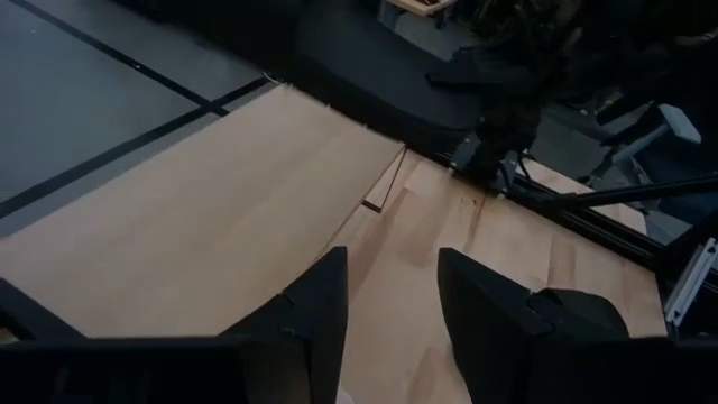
point 592,239 or point 77,100 in front: point 592,239
point 369,257 or point 625,54 in front: point 625,54
point 112,75 or point 696,131 in front: point 696,131
point 496,195 range from camera: 71 cm
est. distance point 112,75 to point 369,257: 229 cm
